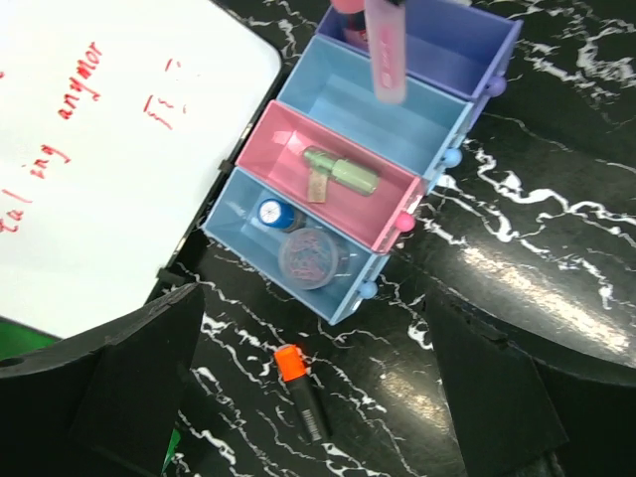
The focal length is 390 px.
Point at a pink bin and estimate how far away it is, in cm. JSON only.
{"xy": [372, 219], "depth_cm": 41.1}
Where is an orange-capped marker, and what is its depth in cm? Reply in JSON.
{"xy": [288, 358], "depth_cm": 41.4}
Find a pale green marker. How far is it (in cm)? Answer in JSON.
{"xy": [361, 179], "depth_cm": 40.0}
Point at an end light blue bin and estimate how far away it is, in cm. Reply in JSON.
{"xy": [233, 224], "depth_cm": 43.6}
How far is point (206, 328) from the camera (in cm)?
46.5
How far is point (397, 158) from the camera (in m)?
0.41
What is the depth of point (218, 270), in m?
0.47
